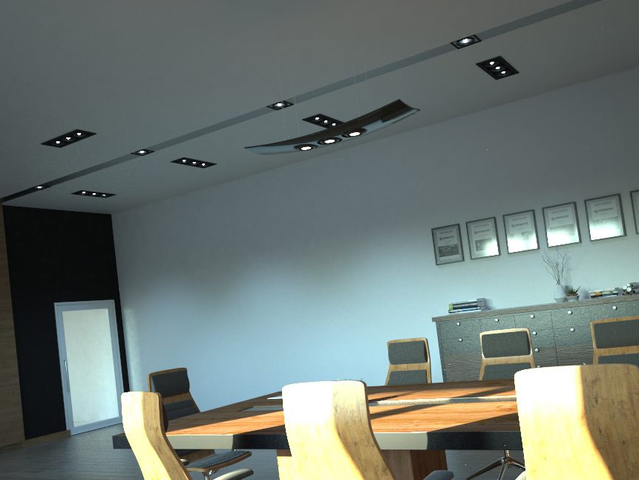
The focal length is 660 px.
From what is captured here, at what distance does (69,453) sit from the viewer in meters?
8.68

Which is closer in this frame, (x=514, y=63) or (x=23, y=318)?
(x=514, y=63)

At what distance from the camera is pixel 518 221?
798 centimetres

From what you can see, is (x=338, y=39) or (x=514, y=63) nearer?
(x=338, y=39)

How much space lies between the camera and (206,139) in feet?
26.7

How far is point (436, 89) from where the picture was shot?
732 cm

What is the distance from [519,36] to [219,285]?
244 inches

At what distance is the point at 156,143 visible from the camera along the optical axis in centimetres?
808

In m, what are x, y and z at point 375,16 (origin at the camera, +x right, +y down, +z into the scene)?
(0.45, -1.78, 5.38)

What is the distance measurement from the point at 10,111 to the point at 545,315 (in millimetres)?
5829

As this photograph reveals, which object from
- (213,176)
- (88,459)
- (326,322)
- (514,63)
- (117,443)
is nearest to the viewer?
(117,443)

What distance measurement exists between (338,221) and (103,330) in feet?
16.0

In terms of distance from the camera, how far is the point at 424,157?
8.71 m

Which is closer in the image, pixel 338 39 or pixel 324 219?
pixel 338 39

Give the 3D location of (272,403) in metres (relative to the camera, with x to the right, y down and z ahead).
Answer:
(-0.35, 1.21, 4.79)

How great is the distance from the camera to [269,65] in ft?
20.1

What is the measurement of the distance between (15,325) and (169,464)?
26.2ft

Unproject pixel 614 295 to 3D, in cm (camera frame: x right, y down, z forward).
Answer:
(322, 60, 708)

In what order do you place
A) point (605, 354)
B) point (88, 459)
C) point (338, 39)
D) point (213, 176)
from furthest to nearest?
point (213, 176) → point (88, 459) → point (338, 39) → point (605, 354)

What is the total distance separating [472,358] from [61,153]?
17.8 ft

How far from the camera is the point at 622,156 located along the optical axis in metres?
7.40

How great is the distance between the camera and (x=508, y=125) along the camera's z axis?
813 cm

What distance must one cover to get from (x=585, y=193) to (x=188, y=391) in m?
5.06
